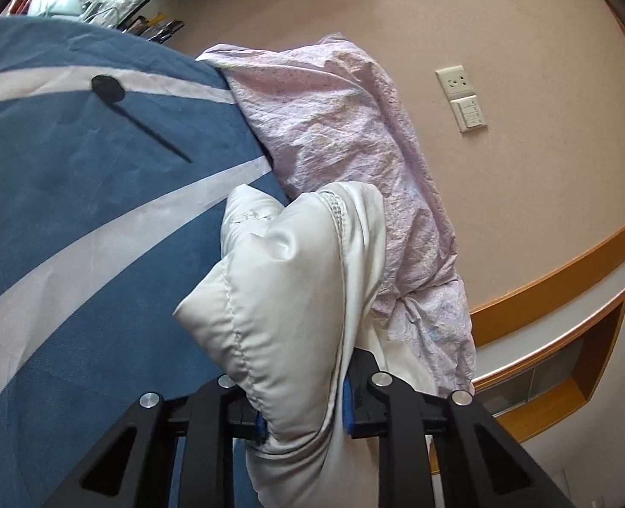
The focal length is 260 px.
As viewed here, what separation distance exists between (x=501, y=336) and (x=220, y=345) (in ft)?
3.245

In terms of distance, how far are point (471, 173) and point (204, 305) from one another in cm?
71.9

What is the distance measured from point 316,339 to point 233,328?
0.026m

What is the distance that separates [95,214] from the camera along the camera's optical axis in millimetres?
114

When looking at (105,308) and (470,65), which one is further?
(470,65)

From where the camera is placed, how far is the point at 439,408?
0.066m

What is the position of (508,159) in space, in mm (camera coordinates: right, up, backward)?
(541, 264, -541)

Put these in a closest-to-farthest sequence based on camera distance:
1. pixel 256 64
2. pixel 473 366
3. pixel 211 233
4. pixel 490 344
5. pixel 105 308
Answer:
pixel 105 308 → pixel 211 233 → pixel 256 64 → pixel 473 366 → pixel 490 344

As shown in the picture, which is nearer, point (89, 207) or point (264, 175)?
point (89, 207)

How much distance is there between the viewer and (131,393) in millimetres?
100

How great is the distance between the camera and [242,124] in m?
0.375

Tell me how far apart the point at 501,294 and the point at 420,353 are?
1.169 ft

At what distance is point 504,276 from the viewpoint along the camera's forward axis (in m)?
0.662

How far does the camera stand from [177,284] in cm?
16.4

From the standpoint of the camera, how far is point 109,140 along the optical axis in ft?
0.436

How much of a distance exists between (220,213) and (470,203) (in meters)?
0.641

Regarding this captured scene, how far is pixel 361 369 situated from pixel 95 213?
16.2cm

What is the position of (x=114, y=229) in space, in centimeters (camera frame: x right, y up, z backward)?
(-12.0, 1.6, -12.6)

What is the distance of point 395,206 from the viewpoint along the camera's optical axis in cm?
48.5

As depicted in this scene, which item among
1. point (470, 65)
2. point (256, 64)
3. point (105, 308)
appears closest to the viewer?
point (105, 308)

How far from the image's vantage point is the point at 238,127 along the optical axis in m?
0.357

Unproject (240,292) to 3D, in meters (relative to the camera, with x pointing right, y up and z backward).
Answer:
(-0.021, -0.011, -0.073)
